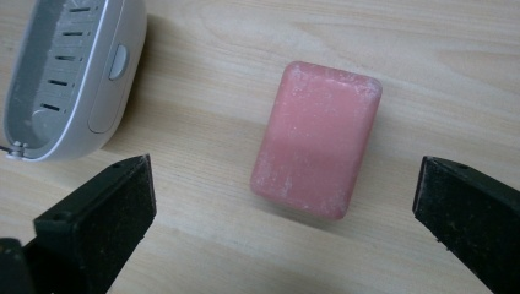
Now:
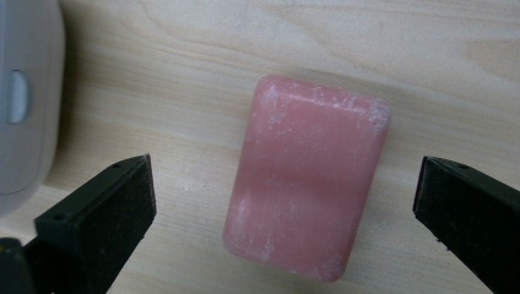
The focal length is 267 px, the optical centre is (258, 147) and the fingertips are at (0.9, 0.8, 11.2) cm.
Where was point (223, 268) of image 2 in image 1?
[243, 224]
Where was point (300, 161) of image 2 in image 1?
[315, 117]
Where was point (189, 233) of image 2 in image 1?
[218, 193]
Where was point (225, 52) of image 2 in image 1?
[259, 52]
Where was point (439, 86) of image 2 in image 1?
[420, 81]
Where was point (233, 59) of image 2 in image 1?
[265, 57]
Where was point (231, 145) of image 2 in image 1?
[259, 121]
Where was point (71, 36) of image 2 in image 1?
[146, 38]
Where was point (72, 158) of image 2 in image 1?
[131, 129]
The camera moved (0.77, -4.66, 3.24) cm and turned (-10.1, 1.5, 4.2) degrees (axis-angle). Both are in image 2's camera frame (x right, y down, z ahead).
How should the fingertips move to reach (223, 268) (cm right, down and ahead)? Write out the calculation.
In image 1: (243, 224)
Lens distortion: small
Without the rotation = (243, 224) rotated by (10.1, -1.5, -4.2) degrees = (240, 176)
Shift in y = 176 − 268 = -92 px
Pixels from centre = 176 − 147 = 29 px
Depth = (focal length × move down − pixels from centre × move ahead) / shift = (267 × (-4.66) − 29 × 3.24) / (-92) = (-1244.22 − 93.96) / (-92) = -1338.18 / (-92) = 14.5 cm
Right of the camera = (x − centre x) × depth / focal length = (223 − 258) × 14.5 / 267 = -1.9 cm
Down from the camera = (y − centre y) × depth / focal length = (268 − 147) × 14.5 / 267 = 6.6 cm
Offset = (right, down, depth) − fingertips = (-1.9, 6.6, 14.5) − (0.9, 0.8, 11.2) = (-2.8, 5.8, 3.3) cm
Between the fingers? no
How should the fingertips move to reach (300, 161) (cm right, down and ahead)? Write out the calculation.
In image 1: (315, 117)
Lens distortion: small
Without the rotation = (315, 117) rotated by (10.1, -1.5, -4.2) degrees = (306, 64)
Shift in y = 64 − 161 = -97 px
Pixels from centre = 64 − 147 = -83 px
Depth = (focal length × move down − pixels from centre × move ahead) / shift = (267 × (-4.66) − (-83) × 3.24) / (-97) = (-1244.22 − (-268.92)) / (-97) = -975.3 / (-97) = 10.1 cm
Right of the camera = (x − centre x) × depth / focal length = (300 − 258) × 10.1 / 267 = 1.6 cm
Down from the camera = (y − centre y) × depth / focal length = (161 − 147) × 10.1 / 267 = 0.5 cm
Offset = (right, down, depth) − fingertips = (1.6, 0.5, 10.1) − (0.9, 0.8, 11.2) = (0.7, -0.3, -1.1) cm
Between the fingers? yes
